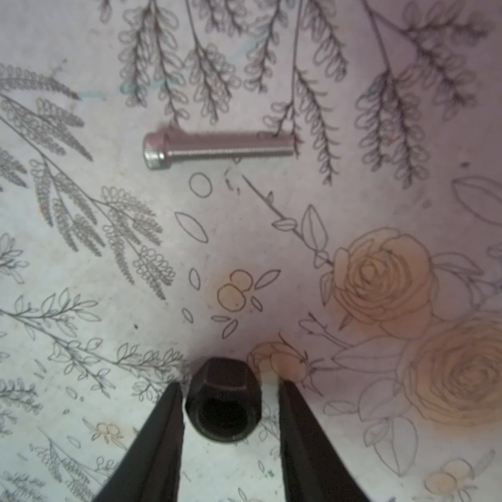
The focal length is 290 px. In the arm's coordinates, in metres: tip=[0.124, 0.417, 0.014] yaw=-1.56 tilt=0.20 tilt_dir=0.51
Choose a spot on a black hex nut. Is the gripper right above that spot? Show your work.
Black hex nut: at (222, 405)
Where the gripper would land: (232, 402)
Gap right in the picture ≈ -0.003 m
Gap up in the picture ≈ 0.004 m
Picture right, in the arm's axes = (cos(yaw), sin(yaw)) = (cos(-1.56), sin(-1.56)) = (0.011, -1.000)
Picture up, in the arm's axes = (-sin(yaw), cos(yaw)) = (1.000, 0.011)
Move = gap right × picture right + gap up × picture up = -0.003 × (0.011, -1.000) + 0.004 × (1.000, 0.011) = (0.004, 0.003) m
Target = tip + move = (0.124, 0.417) + (0.004, 0.003) = (0.128, 0.420) m
Length of the move = √(0.004² + 0.003²) = 0.005 m
Lined up (within 0.02 m)? 0.005 < 0.02, so yes
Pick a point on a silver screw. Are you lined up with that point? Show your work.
Silver screw: at (217, 147)
Where the gripper would land: (232, 402)
Gap right in the picture ≈ -0.004 m
Gap up in the picture ≈ 0.074 m
Picture right, in the arm's axes = (cos(yaw), sin(yaw)) = (cos(-1.56), sin(-1.56)) = (0.011, -1.000)
Picture up, in the arm's axes = (-sin(yaw), cos(yaw)) = (1.000, 0.011)
Move = gap right × picture right + gap up × picture up = -0.004 × (0.011, -1.000) + 0.074 × (1.000, 0.011) = (0.074, 0.005) m
Target = tip + move = (0.124, 0.417) + (0.074, 0.005) = (0.198, 0.422) m
Length of the move = √(0.074² + 0.005²) = 0.074 m
Lined up (within 0.02 m)? 0.074 ≥ 0.02, so no
